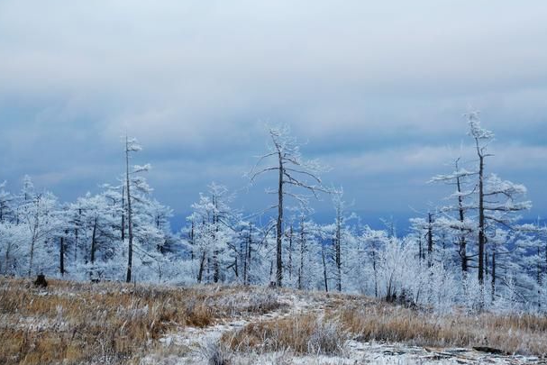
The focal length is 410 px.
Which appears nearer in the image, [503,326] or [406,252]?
[503,326]

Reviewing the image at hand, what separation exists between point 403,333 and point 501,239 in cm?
1917

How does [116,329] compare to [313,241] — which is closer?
[116,329]

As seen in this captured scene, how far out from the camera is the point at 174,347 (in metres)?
5.53

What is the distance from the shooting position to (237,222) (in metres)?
47.1

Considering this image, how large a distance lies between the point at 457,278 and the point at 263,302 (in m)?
26.2

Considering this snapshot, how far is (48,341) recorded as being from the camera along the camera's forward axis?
5.34m

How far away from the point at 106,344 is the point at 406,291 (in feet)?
41.4

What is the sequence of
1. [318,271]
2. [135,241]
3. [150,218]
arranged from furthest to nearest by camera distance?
[318,271] → [150,218] → [135,241]

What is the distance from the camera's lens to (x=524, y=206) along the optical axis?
20.5 m

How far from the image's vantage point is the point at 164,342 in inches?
236

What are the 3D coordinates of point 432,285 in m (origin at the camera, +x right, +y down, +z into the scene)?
(7.53, 4.88, 19.54)

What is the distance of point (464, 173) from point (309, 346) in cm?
2058

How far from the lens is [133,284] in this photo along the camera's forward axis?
14.2 meters

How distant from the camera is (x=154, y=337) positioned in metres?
6.39

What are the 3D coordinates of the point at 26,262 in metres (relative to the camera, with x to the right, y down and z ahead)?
(-24.03, 7.82, 40.54)

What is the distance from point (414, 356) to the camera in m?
5.44

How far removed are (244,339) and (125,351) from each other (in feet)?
5.43

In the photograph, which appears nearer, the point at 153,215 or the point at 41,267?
the point at 41,267

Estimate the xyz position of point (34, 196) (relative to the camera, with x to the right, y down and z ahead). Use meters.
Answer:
(-24.53, 1.49, 42.82)

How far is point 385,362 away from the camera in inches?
199

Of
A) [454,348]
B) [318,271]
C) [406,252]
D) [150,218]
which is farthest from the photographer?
[318,271]

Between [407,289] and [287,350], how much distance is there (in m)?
11.4
